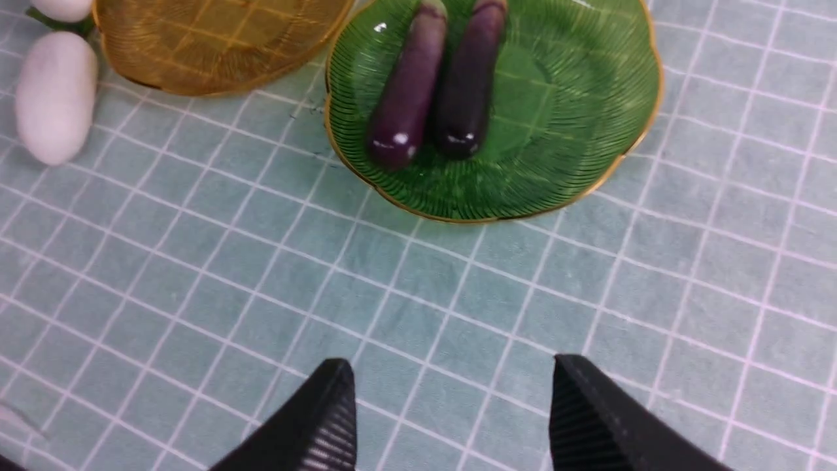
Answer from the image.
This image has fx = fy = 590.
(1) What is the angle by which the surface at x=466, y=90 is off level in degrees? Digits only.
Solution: 15
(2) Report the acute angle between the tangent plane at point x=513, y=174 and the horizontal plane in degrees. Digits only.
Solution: 5
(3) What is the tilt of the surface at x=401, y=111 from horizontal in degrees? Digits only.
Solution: 18
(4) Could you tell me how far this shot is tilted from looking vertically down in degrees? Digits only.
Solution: 24
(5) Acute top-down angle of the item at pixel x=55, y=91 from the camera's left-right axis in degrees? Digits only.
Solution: 87
